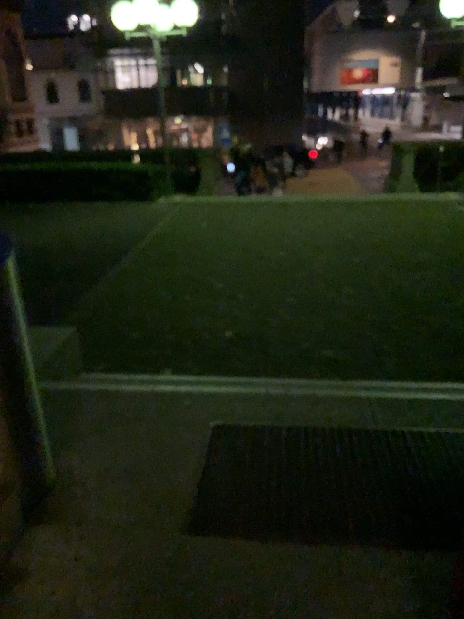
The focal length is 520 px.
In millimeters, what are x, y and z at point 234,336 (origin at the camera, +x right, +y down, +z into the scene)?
(30, 288, 4527)

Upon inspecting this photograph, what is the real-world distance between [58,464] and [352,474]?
1274mm

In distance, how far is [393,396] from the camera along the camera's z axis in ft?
8.97

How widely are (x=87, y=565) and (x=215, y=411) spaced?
41.7 inches

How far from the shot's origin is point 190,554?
1798 mm

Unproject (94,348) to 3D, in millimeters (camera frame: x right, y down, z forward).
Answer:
(-1129, 375, 4328)

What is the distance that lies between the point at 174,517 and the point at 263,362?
2166 mm

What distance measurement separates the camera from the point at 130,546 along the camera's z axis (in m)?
1.84

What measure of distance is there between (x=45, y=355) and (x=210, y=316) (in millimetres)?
1853

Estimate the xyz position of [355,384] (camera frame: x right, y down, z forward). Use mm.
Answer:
(693, 455, 2922)

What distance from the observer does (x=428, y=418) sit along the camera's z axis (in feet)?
8.30

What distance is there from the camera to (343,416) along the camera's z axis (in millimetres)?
2588

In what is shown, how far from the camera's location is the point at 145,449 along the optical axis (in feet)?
7.87

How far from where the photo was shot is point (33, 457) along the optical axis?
6.77 ft

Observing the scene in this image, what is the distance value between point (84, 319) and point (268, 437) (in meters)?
2.96

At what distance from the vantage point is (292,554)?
1.78 metres

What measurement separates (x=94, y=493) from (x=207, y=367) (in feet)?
6.28

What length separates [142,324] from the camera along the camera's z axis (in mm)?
4785
